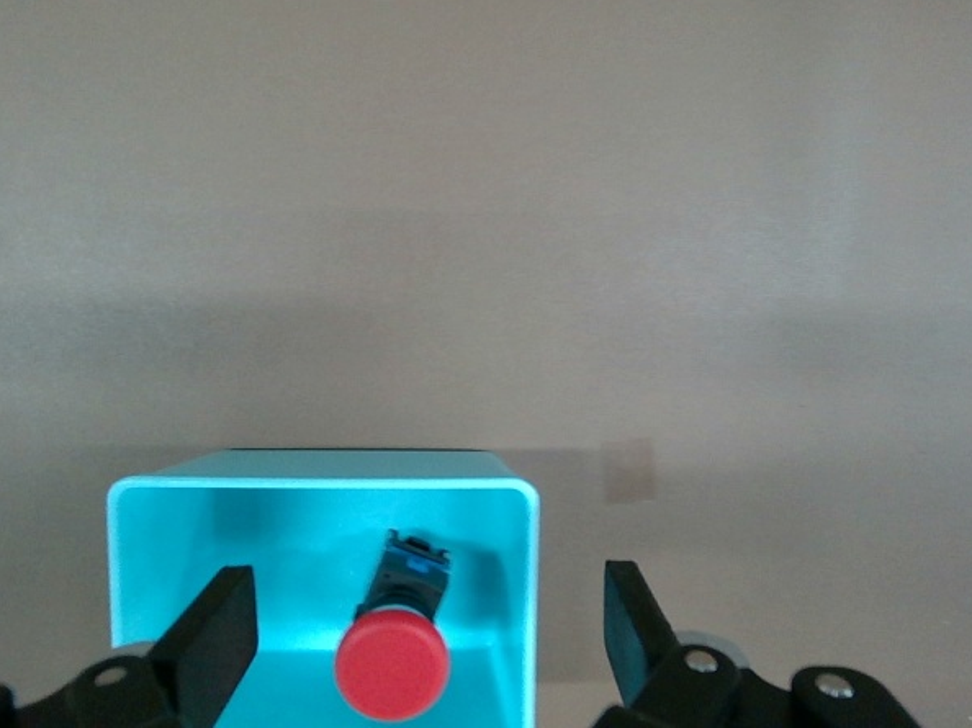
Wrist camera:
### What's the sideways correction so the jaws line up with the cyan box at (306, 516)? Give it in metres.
Left: 0.064 metres

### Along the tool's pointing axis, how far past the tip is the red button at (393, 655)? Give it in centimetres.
3.9 centimetres

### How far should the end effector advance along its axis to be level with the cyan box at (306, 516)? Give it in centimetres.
11.5 centimetres

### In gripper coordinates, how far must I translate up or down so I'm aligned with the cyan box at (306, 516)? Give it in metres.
Down: 0.025 metres

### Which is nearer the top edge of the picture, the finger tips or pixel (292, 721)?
The finger tips

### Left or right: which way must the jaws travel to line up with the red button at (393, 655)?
Left

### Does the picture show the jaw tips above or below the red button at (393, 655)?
Above

